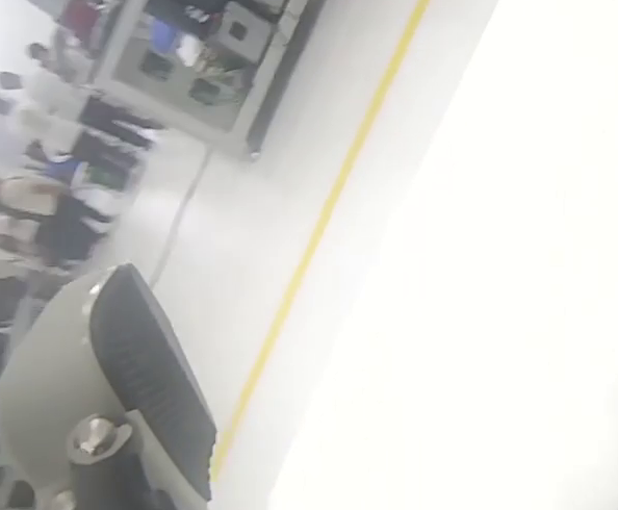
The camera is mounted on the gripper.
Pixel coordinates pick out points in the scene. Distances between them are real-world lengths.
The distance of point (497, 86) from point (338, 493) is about 1.4 ft.
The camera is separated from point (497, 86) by 1.5 ft.
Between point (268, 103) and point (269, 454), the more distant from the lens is point (268, 103).
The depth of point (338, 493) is 1.6 ft.
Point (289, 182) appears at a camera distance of 8.5 ft.
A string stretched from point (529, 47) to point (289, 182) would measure 7.1 ft.
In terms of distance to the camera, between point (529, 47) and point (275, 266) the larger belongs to point (275, 266).
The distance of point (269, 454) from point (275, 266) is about 2.8 ft.
